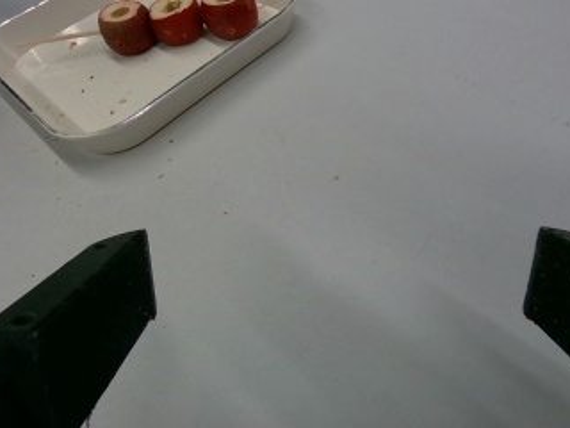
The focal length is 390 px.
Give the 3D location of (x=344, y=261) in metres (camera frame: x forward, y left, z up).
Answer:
(0.135, -0.021, -0.016)

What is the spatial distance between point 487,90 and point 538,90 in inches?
0.83

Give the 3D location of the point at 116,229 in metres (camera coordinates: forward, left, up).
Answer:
(0.161, 0.068, -0.006)

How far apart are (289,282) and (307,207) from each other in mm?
32

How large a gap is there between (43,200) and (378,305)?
152 mm

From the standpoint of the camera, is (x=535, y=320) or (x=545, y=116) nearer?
(x=535, y=320)

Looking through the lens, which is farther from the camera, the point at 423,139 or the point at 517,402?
the point at 423,139

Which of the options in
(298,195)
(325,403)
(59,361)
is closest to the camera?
(59,361)

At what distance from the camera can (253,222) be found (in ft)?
0.494

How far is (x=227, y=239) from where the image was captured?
0.148 meters

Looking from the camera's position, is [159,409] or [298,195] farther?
[298,195]

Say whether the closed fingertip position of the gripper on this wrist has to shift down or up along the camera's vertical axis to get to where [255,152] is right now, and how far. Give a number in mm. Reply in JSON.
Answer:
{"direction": "up", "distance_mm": 33}

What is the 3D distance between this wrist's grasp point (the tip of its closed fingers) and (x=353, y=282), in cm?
2.6

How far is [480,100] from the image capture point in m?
0.166

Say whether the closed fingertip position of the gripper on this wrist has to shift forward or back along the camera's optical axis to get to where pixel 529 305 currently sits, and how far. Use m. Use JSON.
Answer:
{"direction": "back", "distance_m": 0.026}

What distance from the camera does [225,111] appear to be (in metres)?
0.190

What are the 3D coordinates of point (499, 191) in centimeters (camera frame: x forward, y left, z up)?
(13.9, -7.9, 0.8)

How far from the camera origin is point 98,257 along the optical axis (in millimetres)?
78

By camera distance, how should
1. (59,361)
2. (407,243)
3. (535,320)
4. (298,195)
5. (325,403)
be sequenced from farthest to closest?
(298,195) > (407,243) > (325,403) > (535,320) > (59,361)

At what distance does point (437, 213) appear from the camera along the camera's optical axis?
13.9 centimetres

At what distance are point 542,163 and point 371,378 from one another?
0.341 feet

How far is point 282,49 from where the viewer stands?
21.1 centimetres

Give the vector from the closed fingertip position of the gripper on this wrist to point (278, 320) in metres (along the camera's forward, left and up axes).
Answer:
(0.015, 0.016, -0.028)

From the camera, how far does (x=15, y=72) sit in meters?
0.239

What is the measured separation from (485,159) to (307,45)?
11.5cm

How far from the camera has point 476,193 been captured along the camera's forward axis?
140 mm
